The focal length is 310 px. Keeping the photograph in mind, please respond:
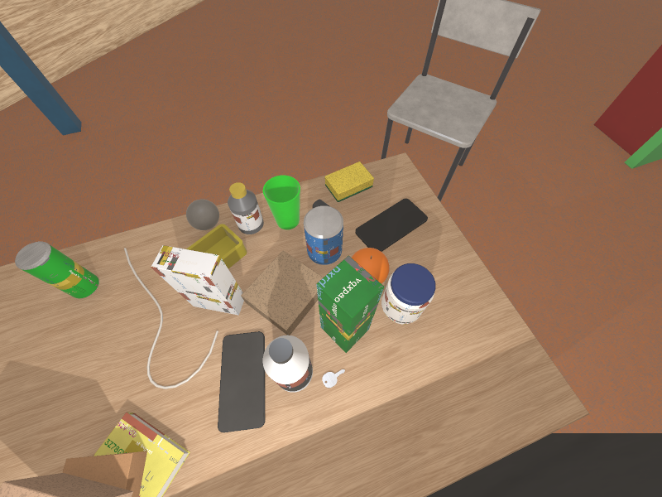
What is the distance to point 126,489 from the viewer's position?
0.408m

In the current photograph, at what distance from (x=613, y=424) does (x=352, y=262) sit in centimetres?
155.5

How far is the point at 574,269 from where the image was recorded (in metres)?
1.619

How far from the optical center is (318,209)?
58.6 centimetres

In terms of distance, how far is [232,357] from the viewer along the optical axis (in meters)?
0.550

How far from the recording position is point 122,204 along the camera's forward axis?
1.843 m

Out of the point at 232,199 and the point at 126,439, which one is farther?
the point at 232,199

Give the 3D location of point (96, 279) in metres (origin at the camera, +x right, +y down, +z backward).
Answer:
(-0.465, 0.062, -0.621)

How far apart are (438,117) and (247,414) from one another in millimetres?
1518

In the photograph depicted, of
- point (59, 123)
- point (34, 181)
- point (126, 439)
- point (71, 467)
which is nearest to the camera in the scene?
point (71, 467)

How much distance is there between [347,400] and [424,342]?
171mm

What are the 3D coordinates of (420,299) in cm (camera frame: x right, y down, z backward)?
(14.3, 8.1, -49.7)

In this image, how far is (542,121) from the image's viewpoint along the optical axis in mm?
2211

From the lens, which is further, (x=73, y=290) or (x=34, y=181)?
(x=34, y=181)

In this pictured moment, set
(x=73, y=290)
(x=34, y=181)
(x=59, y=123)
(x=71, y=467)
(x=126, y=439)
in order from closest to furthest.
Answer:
(x=71, y=467)
(x=126, y=439)
(x=73, y=290)
(x=34, y=181)
(x=59, y=123)

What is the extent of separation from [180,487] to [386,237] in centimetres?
55.1

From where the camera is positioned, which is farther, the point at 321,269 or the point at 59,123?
the point at 59,123

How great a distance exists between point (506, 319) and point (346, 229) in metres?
0.361

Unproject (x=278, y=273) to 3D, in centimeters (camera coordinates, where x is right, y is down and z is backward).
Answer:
(-10.0, 4.8, -59.7)

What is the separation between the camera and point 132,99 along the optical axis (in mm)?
2345

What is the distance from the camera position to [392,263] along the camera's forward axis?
0.652m

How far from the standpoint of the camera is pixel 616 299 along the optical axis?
1536 mm

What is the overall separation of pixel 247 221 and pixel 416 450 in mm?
506
